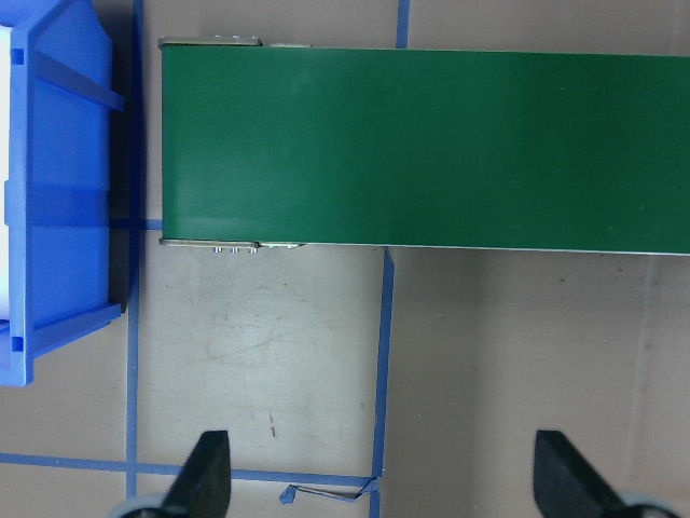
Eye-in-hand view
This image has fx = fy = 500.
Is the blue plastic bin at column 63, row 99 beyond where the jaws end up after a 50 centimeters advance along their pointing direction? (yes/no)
No
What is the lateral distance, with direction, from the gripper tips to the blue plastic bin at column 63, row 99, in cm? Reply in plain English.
It's 22.8 centimeters left.
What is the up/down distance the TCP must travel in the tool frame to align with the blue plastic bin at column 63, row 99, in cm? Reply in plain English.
You need 15.3 centimeters up.
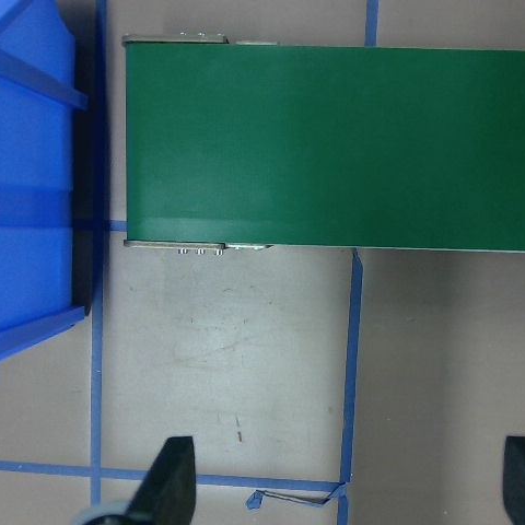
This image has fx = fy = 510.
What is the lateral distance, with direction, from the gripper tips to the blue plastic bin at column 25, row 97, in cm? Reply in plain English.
It's 22.7 centimeters left.
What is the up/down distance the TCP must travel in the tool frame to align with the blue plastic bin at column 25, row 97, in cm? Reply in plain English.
You need 15.5 centimeters up.
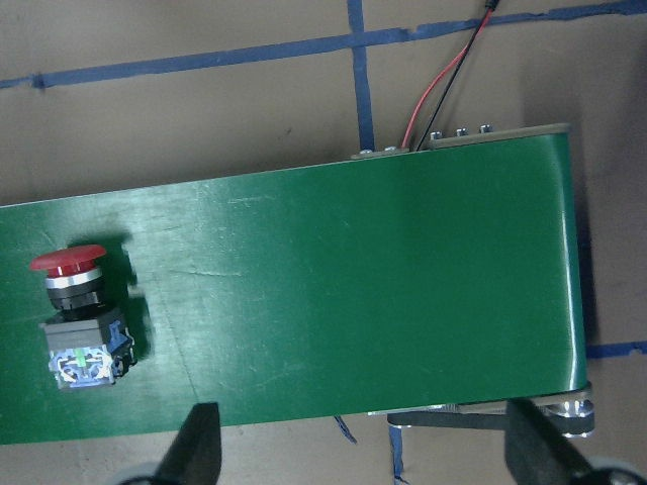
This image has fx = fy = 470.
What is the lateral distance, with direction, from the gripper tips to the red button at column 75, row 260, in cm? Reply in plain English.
It's 15.5 centimeters left.
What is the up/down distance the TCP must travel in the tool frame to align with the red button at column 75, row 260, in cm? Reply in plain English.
You need 3.6 centimeters up.
